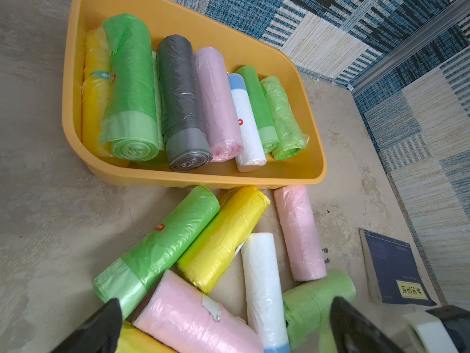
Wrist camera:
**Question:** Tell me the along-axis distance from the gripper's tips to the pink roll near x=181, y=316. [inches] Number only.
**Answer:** 2.3

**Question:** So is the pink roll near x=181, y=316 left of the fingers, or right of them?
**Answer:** left

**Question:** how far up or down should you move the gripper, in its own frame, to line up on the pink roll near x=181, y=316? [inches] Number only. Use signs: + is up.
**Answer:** -3.8

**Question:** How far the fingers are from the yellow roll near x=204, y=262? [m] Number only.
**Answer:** 0.135

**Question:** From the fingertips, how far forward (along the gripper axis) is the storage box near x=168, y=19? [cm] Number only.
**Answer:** 30.2

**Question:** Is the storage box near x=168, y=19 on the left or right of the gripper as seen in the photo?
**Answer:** left

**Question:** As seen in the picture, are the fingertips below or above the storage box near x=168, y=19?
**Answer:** below

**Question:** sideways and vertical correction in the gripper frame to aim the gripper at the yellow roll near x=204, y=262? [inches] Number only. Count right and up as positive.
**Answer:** (-1.0, -3.3)

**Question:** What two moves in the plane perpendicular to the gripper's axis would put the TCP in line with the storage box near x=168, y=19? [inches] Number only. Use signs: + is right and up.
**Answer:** (-3.2, 5.8)

